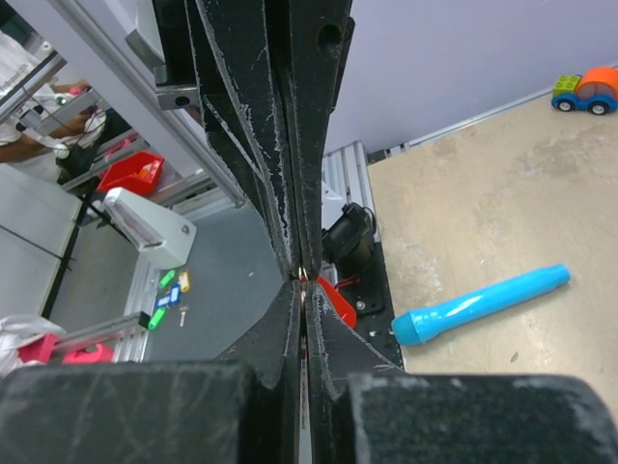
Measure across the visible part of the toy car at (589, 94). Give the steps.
Physical size: about 6.2 cm
Opposite edges: (589, 71), (589, 111)
Apparent size = 111 - 71 = 40 px
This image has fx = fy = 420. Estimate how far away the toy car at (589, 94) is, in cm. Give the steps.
Depth = focal length * physical size / apparent size = 420 * 6.2 / 40 = 65.1 cm
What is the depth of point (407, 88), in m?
0.793
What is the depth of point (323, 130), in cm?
13.8
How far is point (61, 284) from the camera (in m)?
2.721
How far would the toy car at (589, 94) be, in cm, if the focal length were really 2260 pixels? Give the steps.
Depth = focal length * physical size / apparent size = 2260 * 6.2 / 40 = 350.3 cm
